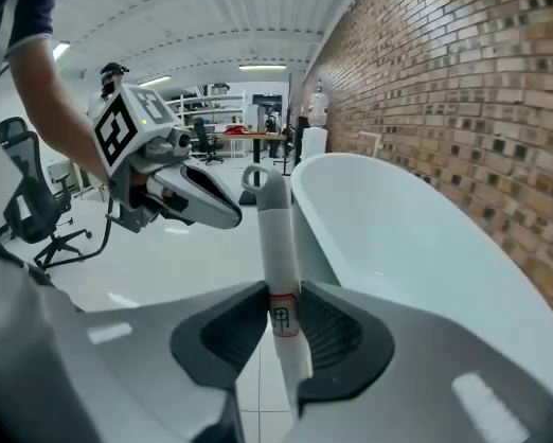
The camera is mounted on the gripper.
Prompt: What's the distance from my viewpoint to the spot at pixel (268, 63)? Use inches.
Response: Approx. 123.8 inches

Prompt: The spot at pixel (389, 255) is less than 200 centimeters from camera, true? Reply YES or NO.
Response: YES

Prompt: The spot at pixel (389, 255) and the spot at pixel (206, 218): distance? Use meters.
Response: Approx. 0.821 meters

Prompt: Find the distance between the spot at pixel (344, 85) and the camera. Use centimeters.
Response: Approx. 132.9 centimeters

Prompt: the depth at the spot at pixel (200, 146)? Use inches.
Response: Approx. 136.1 inches

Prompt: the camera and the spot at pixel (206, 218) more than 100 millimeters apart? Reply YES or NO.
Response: YES

